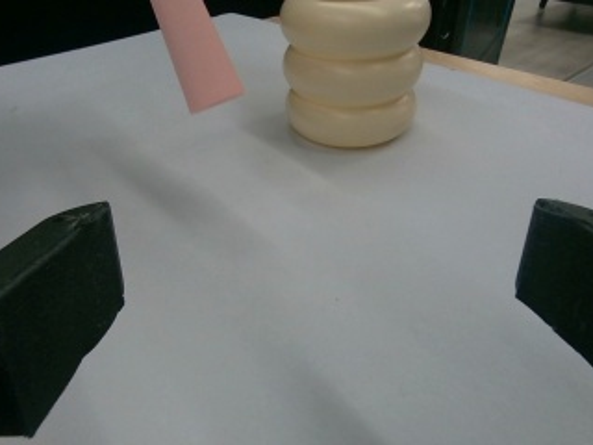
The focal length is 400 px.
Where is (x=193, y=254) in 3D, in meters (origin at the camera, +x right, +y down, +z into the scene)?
(-0.057, 0.018, 0.224)

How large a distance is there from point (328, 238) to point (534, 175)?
152mm

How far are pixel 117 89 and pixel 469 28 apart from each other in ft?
5.21

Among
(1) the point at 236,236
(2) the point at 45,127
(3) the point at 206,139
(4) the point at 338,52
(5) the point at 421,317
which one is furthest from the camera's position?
(2) the point at 45,127

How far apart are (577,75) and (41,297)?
2803 mm

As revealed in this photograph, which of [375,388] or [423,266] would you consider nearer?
[375,388]

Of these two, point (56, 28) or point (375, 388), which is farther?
point (56, 28)

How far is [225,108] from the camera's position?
0.37m

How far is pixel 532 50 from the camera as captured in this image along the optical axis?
2.56 meters

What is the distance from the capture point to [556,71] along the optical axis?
2.27 metres

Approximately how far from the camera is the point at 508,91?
0.38 m

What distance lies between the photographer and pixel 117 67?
0.47 m

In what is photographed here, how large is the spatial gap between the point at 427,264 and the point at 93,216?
0.566 feet

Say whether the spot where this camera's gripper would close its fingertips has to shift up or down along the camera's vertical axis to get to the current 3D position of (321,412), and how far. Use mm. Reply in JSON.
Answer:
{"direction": "down", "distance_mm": 66}

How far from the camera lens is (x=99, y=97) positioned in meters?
0.40

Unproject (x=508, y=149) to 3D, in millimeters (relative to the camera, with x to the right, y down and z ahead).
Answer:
(156, -54, 297)

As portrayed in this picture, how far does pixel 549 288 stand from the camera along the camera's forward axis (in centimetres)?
8.4

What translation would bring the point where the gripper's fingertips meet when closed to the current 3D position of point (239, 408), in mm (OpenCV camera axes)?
(-29, 66, 44)

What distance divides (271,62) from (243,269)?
0.33 meters

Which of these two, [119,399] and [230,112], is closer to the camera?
[119,399]

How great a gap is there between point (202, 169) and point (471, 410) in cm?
22.3

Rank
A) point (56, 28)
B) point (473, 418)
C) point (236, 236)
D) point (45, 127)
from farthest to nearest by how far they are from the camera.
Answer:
point (56, 28)
point (45, 127)
point (236, 236)
point (473, 418)

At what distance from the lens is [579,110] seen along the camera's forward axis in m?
0.34

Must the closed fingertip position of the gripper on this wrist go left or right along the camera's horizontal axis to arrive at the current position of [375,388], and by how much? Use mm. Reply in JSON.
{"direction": "right", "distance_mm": 24}

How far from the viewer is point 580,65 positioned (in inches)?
91.28

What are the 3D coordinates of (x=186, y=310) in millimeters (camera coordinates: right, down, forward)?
(-53, 43, 194)

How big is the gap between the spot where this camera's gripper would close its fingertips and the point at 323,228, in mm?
125
